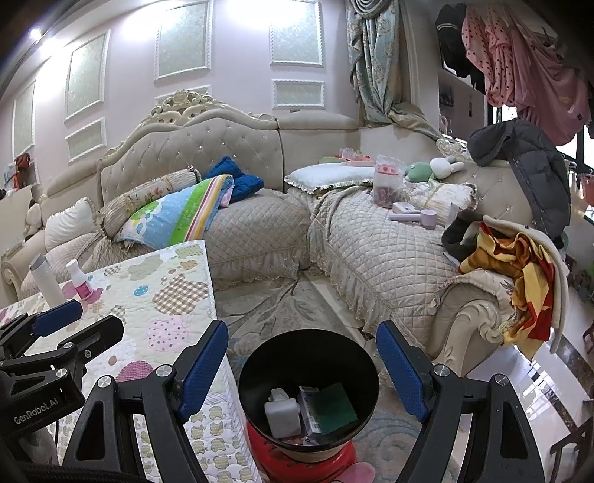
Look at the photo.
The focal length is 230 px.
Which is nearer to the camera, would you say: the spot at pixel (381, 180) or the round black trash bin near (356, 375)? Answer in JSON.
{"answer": "round black trash bin near (356, 375)"}
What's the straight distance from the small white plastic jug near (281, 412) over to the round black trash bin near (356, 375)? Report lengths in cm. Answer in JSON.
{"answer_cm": 14.3}
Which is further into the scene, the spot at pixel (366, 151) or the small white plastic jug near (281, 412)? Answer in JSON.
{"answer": "spot at pixel (366, 151)"}
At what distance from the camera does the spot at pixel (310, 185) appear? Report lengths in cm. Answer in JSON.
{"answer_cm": 134.9}
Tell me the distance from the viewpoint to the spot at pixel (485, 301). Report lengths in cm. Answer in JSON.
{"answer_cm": 38.6}
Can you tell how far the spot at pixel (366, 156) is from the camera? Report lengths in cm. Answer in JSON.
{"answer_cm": 155.0}
